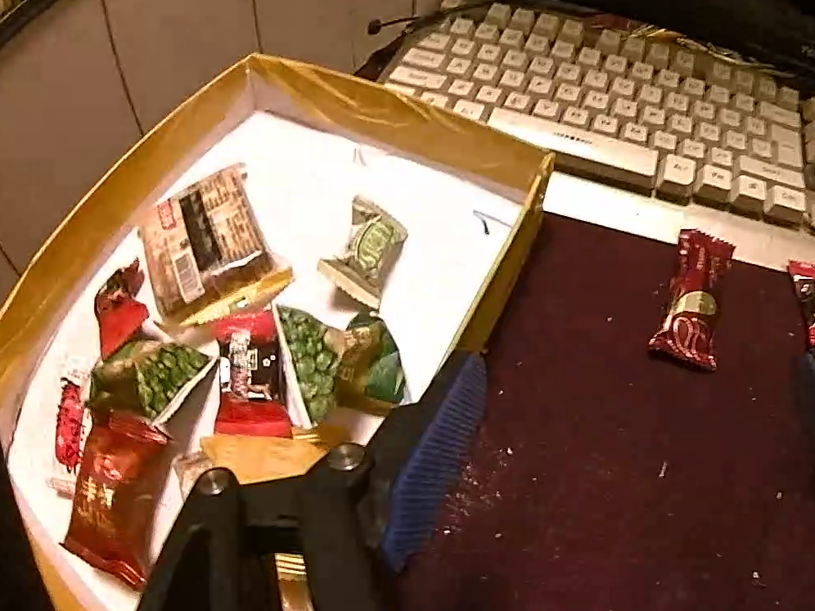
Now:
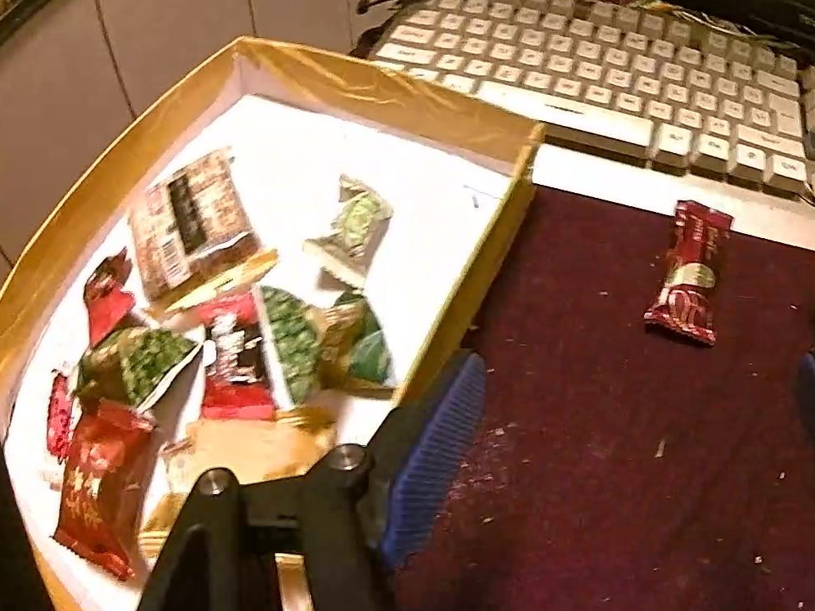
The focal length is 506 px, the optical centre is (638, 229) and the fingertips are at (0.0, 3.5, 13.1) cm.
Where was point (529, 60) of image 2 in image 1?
[538, 87]
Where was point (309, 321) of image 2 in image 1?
[328, 342]
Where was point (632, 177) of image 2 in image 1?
[637, 206]
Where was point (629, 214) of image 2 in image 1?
[634, 243]
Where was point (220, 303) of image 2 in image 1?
[234, 320]
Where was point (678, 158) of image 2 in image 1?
[682, 187]
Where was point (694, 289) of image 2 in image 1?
[697, 316]
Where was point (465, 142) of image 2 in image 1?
[476, 168]
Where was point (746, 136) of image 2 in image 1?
[748, 166]
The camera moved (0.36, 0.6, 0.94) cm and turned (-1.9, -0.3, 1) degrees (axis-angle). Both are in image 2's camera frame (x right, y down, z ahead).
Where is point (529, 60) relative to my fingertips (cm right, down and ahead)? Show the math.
In image 1: (538, 87)
Lens distortion: too large to triangulate
Depth ≈ 29.5 cm
Right of the camera ≈ -6.8 cm
Down from the camera ≈ -10.5 cm
Offset = (right, down, depth) - fingertips = (-6.8, -10.5, 29.5) - (0.0, 3.5, 13.1) = (-6.8, -14.0, 16.4) cm
Between the fingers? no
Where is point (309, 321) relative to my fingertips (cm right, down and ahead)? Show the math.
In image 1: (328, 342)
Lens distortion: too large to triangulate
Depth ≈ 14.7 cm
Right of the camera ≈ -11.5 cm
Down from the camera ≈ 3.2 cm
Offset = (right, down, depth) - fingertips = (-11.5, 3.2, 14.7) - (0.0, 3.5, 13.1) = (-11.5, -0.3, 1.6) cm
Between the fingers? no
